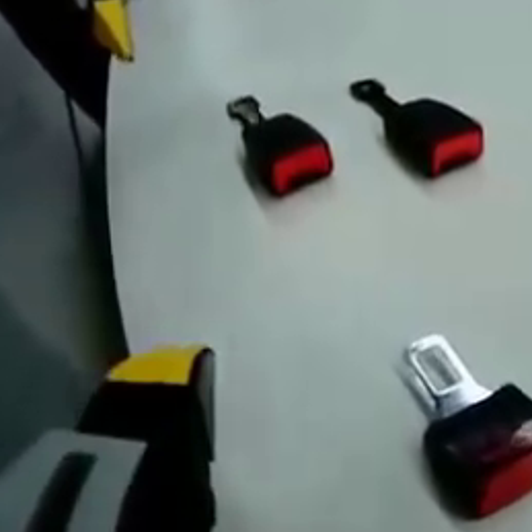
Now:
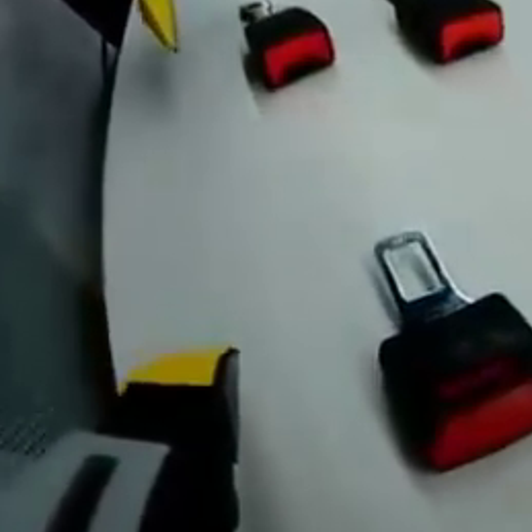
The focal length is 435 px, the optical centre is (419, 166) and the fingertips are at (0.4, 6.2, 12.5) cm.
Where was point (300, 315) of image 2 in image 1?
[343, 409]
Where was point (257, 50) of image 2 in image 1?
[262, 159]
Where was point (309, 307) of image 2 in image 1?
[349, 402]
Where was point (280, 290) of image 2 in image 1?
[320, 389]
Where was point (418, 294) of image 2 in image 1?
[445, 389]
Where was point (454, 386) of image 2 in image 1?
[492, 456]
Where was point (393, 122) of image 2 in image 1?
[394, 234]
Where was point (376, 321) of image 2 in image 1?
[412, 413]
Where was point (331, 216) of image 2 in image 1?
[351, 321]
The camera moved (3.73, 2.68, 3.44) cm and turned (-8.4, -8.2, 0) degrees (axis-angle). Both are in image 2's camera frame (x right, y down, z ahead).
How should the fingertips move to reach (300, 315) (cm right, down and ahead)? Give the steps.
Match in image 1: (343, 409)
Lens distortion: significant, but it mostly cancels in the depth
With the camera's turn undone = (343, 409) rotated by (8.4, 8.2, 0) degrees = (409, 328)
Parallax in x = 409 − 300 = 109 px
Pixels from centre = 409 − 419 = -10 px
Depth = (focal length × move right − pixels from centre × move ahead) ÷ parallax = (435 × 3.73 − (-10) × 3.44) ÷ 109 = (1622.55 − (-34.4)) ÷ 109 = 1656.95 ÷ 109 = 15.2 cm
Right of the camera ≈ -4.4 cm
Down from the camera ≈ 5.5 cm
Offset = (right, down, depth) − fingertips = (-4.4, 5.5, 15.2) − (0.4, 6.2, 12.5) = (-4.8, -0.7, 2.7) cm
Between the fingers? no
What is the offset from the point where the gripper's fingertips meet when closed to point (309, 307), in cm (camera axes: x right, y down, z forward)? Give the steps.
Match in image 1: (349, 402)
Lens distortion: significant, but it mostly cancels in the depth
With the camera's turn undone = (349, 402) rotated by (8.4, 8.2, 0) degrees = (414, 323)
Parallax in x = 414 − 309 = 105 px
Pixels from centre = 414 − 419 = -5 px
Depth = (focal length × move right − pixels from centre × move ahead) ÷ parallax = (435 × 3.73 − (-5) × 3.44) ÷ 105 = (1622.55 − (-17.2)) ÷ 105 = 1639.75 ÷ 105 = 15.6 cm
Right of the camera ≈ -4.2 cm
Down from the camera ≈ 5.4 cm
Offset = (right, down, depth) − fingertips = (-4.2, 5.4, 15.6) − (0.4, 6.2, 12.5) = (-4.6, -0.8, 3.1) cm
Between the fingers? no
